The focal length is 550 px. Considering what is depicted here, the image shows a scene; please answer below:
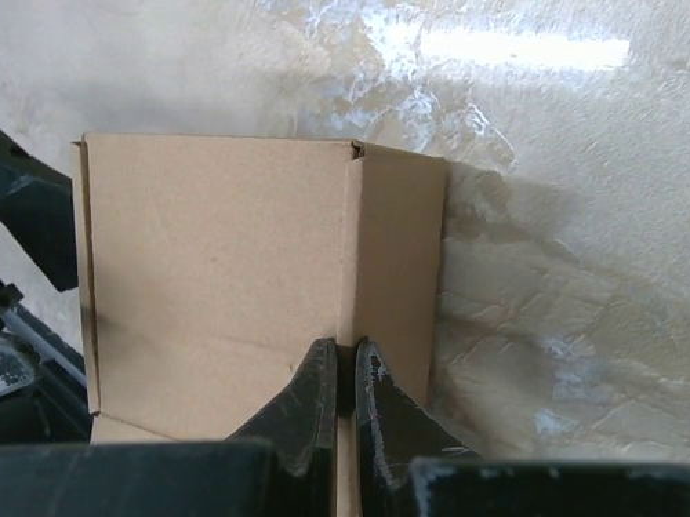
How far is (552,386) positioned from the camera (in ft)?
0.570

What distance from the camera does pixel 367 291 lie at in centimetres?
14.5

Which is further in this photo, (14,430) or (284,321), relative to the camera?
(14,430)

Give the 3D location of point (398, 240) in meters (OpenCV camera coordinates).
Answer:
(0.015, -0.005, 0.158)

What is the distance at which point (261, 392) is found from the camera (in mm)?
161

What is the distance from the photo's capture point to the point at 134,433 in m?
0.188

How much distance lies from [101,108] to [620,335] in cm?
32.5

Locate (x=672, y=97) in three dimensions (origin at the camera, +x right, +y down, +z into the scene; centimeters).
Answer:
(8.6, -4.2, 14.2)

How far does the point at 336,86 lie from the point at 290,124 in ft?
0.099

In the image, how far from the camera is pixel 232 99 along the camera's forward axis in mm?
261

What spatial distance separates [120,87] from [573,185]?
274mm

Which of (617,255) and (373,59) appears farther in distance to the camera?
(373,59)

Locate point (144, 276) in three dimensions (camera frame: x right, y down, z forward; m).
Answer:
(-0.065, 0.006, 0.177)

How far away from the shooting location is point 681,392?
14.9 cm

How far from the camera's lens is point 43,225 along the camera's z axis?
24.1cm

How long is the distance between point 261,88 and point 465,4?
104mm

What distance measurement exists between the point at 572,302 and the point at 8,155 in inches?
9.22

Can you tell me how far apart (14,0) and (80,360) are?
0.277m

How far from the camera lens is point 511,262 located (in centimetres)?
17.8

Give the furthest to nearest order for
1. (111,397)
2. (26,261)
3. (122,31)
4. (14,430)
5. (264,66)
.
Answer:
(26,261) > (14,430) > (122,31) > (264,66) > (111,397)

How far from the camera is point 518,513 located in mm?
30

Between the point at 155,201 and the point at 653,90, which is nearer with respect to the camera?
the point at 653,90

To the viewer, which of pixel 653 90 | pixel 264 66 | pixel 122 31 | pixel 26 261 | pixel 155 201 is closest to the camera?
pixel 653 90
